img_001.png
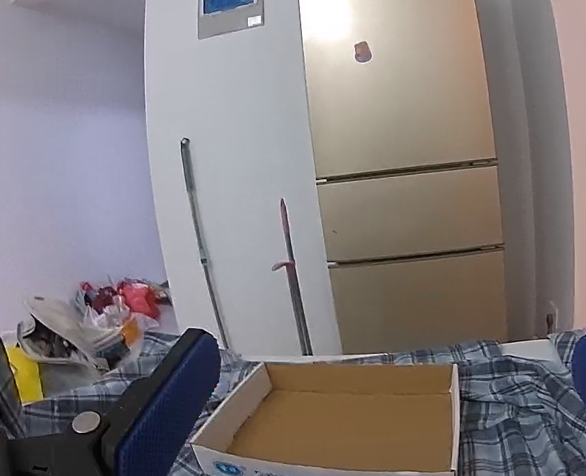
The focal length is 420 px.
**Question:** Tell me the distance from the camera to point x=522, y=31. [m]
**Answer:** Approx. 1.31 m

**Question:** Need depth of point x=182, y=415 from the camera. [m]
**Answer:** Approx. 0.09 m

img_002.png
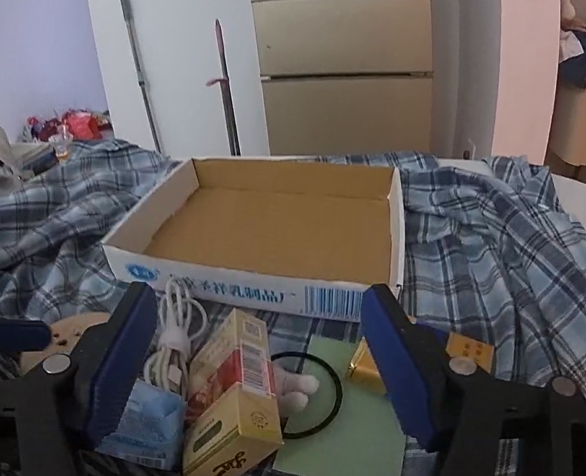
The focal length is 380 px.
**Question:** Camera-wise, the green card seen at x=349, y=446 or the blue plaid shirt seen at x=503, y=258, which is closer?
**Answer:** The green card

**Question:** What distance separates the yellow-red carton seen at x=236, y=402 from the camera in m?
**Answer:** Approx. 0.16 m

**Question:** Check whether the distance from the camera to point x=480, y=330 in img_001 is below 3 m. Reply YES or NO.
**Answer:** YES

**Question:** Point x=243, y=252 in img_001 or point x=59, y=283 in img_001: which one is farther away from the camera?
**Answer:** Point x=59, y=283 in img_001

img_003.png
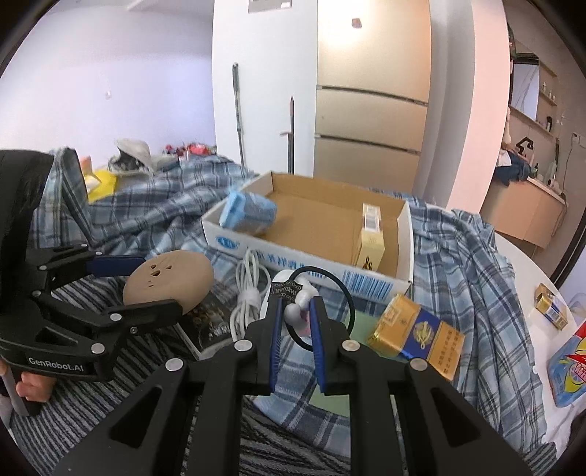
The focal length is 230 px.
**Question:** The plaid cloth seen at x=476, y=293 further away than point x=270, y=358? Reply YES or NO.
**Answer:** YES

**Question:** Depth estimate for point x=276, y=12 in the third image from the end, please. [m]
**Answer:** Approx. 1.65 m

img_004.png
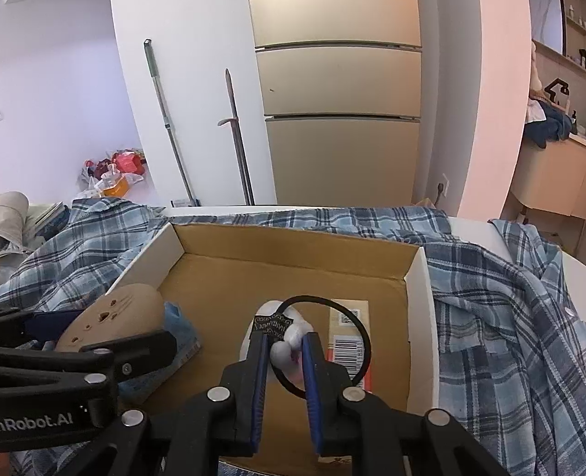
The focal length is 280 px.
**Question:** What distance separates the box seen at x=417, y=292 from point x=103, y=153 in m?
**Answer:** Approx. 3.30 m

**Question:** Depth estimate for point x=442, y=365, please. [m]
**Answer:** Approx. 0.17 m

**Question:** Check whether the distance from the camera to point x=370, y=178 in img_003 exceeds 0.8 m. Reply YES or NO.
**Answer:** YES

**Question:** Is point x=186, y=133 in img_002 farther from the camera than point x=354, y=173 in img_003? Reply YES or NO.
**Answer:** YES

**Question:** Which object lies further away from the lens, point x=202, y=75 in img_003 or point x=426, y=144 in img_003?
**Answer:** Point x=202, y=75 in img_003

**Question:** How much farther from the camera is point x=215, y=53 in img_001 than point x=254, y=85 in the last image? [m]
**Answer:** 0.48 m

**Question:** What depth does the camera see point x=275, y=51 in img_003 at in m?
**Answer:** Approx. 1.14 m

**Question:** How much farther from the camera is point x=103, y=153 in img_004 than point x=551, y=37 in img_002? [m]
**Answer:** 1.58 m

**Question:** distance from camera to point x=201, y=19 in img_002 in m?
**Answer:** Approx. 1.42 m

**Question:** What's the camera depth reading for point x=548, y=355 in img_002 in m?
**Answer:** Approx. 0.20 m

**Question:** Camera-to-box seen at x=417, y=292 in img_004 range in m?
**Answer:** Approx. 0.20 m

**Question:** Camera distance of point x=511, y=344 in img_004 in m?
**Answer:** Approx. 0.17 m

